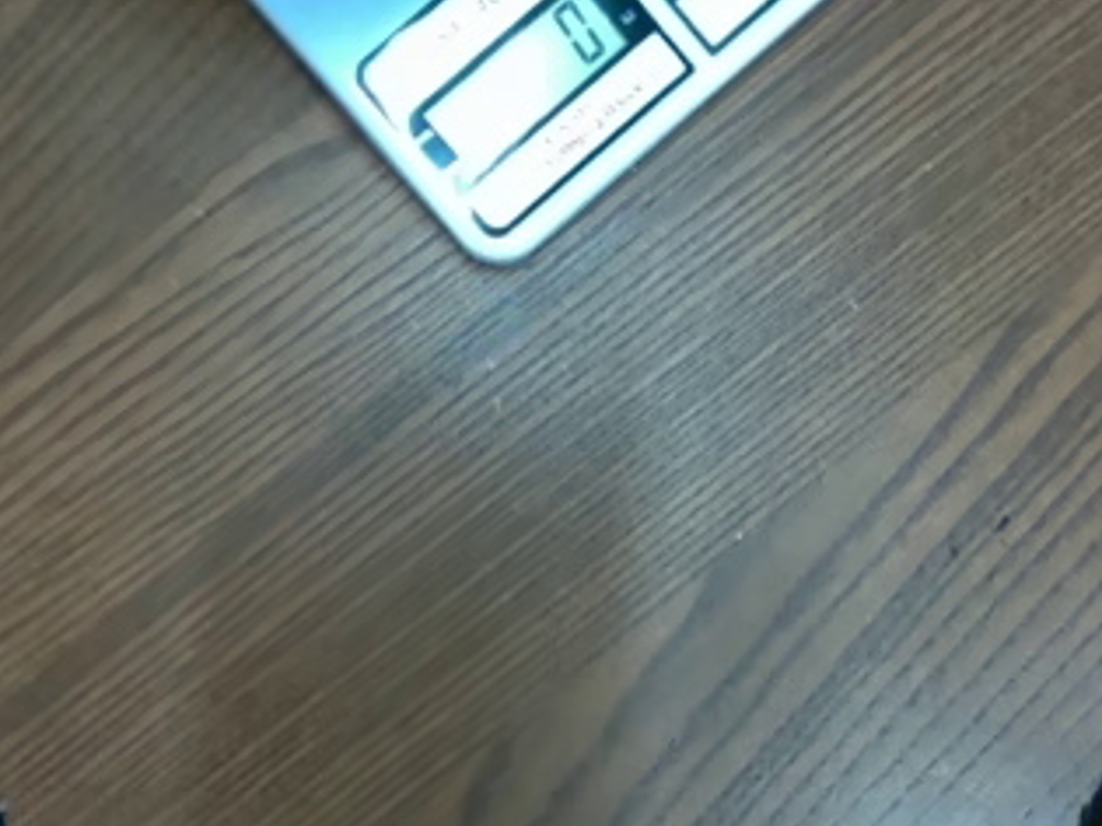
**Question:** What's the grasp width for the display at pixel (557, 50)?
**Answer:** Somewhere near 2.2 cm.

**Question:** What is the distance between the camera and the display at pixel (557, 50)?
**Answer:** I'd say 28.7 cm.

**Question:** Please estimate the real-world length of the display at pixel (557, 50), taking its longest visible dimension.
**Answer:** Around 5.3 cm, longest side.

